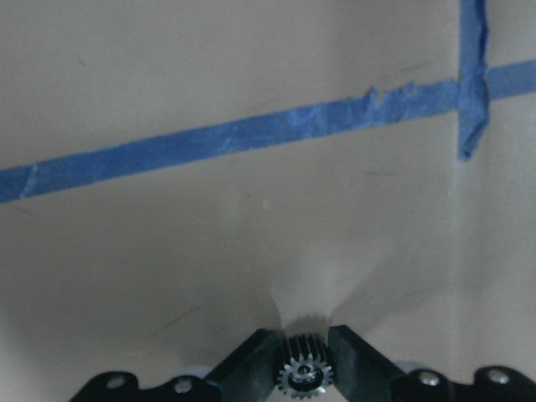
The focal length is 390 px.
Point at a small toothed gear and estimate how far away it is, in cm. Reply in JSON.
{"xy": [306, 373], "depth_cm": 14.5}
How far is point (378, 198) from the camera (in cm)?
13.1
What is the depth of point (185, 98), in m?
0.11
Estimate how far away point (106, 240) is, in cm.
13.0
